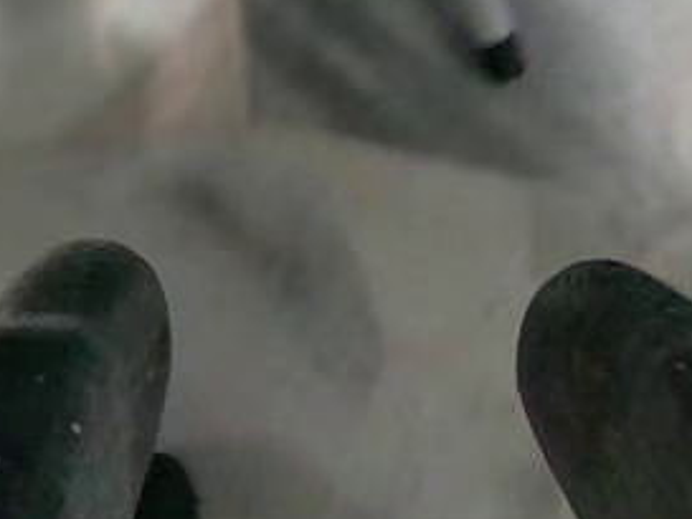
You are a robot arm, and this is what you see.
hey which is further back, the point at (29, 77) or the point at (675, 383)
Looks like the point at (29, 77).
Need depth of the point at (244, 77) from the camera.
It's 27.5 inches away.
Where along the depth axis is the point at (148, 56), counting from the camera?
I'd estimate 27.0 inches.
